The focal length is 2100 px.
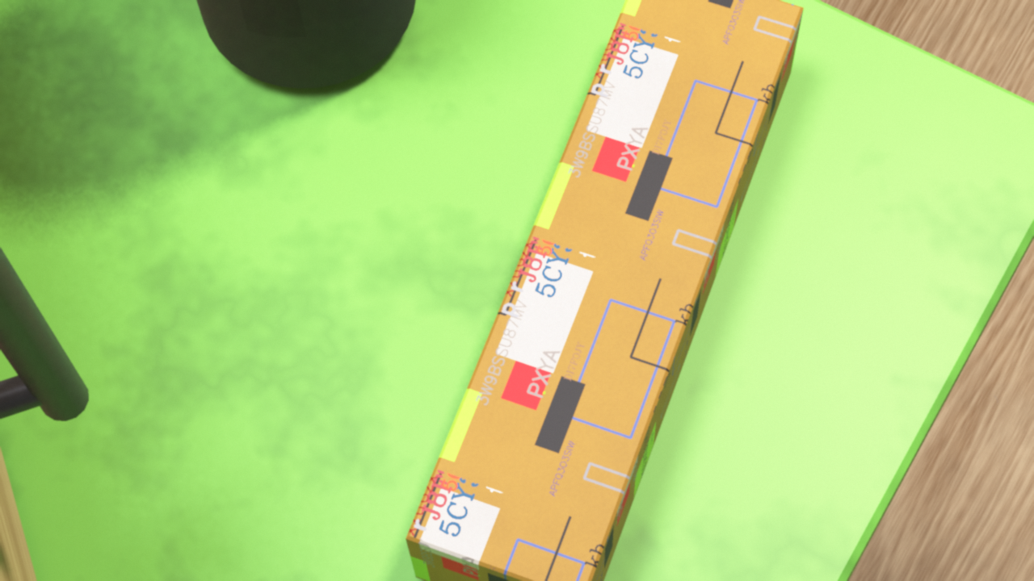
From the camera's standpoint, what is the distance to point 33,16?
608 mm

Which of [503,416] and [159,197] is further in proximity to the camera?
[159,197]

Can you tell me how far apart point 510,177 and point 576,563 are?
5.03 inches

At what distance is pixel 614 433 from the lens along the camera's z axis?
515 millimetres

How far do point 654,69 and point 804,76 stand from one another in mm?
60

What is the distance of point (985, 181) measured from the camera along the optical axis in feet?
1.90

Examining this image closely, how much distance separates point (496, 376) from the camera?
1.713 ft

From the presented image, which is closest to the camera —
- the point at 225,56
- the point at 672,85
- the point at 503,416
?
the point at 503,416

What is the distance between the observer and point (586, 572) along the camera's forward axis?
0.50 metres

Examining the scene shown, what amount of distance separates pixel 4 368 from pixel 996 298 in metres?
0.27

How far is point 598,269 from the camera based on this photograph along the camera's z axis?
53.3 centimetres

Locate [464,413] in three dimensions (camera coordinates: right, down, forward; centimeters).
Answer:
(-1.3, 3.0, 51.8)

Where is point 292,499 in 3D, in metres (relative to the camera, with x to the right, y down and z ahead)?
(-0.059, 0.055, 0.550)

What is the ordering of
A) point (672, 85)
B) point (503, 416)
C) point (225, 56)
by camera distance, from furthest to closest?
1. point (225, 56)
2. point (672, 85)
3. point (503, 416)

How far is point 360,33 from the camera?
1.880 ft

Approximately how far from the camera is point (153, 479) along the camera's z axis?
0.55m

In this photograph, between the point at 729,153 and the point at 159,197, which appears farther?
the point at 159,197

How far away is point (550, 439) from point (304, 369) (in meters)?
0.08

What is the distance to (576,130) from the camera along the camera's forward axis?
21.58 inches

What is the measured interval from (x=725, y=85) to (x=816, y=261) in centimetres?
5.7

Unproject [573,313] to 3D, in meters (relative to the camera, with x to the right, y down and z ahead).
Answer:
(0.014, 0.006, 0.528)

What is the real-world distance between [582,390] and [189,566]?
4.46 inches
